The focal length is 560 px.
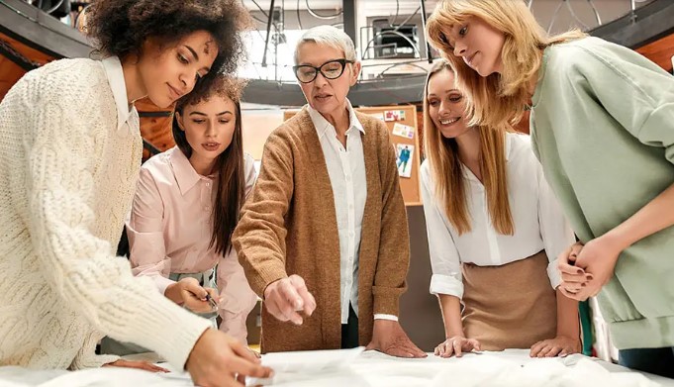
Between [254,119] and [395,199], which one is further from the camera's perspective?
[254,119]

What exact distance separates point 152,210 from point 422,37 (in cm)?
665

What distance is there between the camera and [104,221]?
1292 millimetres

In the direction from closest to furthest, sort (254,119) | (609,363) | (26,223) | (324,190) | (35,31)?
(26,223) < (609,363) < (324,190) < (35,31) < (254,119)

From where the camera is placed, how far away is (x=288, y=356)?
148cm

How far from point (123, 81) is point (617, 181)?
1.10 metres

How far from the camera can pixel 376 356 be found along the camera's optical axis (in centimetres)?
150

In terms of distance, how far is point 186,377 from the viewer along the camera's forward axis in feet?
3.86

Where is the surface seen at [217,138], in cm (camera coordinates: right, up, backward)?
(-41, 19, -194)

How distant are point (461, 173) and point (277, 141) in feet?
2.13

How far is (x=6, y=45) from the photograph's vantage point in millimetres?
3104

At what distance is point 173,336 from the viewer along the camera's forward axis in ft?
2.88

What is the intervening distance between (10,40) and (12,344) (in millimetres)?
2538

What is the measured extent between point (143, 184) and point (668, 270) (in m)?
1.58

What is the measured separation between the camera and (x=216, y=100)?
6.40 feet

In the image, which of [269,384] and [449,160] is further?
[449,160]

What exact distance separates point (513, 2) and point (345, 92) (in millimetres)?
577

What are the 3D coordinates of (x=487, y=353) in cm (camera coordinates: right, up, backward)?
(43, -45, -159)

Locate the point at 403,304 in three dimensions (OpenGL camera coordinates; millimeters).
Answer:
(371, -620, -3145)

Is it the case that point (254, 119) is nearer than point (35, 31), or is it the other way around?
point (35, 31)

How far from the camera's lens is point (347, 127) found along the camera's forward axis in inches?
73.7

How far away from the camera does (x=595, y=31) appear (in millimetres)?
3676

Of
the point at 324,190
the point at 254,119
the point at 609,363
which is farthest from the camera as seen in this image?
the point at 254,119
